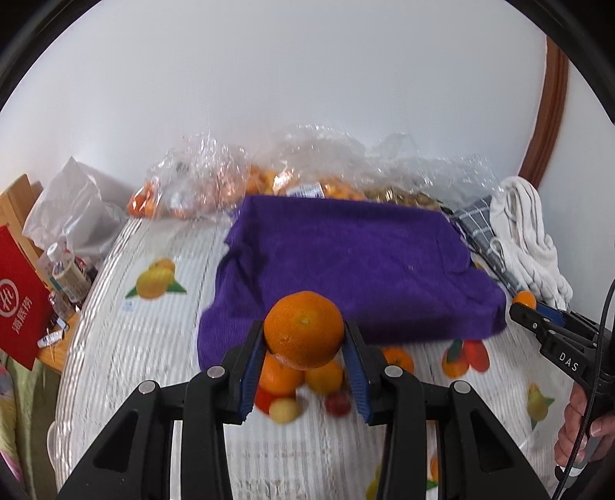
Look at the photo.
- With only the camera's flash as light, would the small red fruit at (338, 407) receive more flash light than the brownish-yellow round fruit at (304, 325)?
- no
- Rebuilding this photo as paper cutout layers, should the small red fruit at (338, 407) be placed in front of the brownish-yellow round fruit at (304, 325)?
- no
